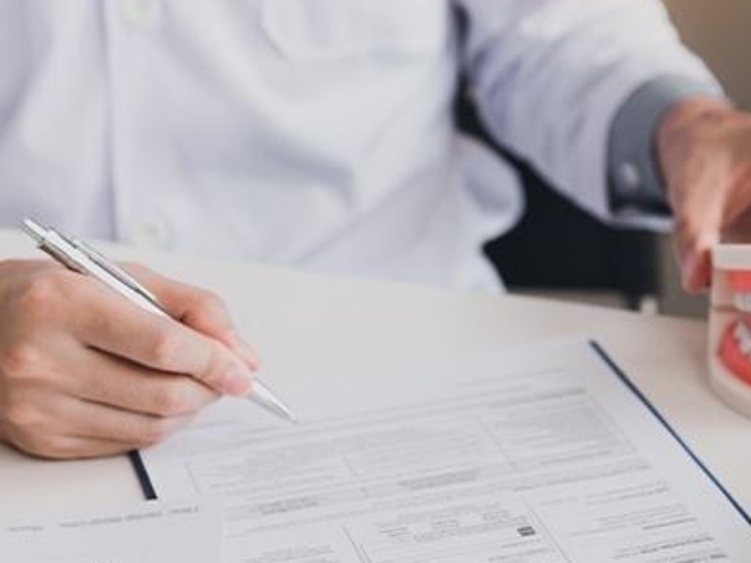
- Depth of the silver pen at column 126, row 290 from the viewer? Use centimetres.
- 104.3 cm or so.
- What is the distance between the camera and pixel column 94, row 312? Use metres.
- Pixel column 94, row 312 sits about 1.033 m away.
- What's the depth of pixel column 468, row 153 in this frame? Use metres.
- Its depth is about 1.465 m.
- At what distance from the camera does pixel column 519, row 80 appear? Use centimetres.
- About 142.3 cm.
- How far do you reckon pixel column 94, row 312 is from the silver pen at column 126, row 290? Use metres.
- Just about 0.018 m.
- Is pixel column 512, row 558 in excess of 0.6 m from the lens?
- yes
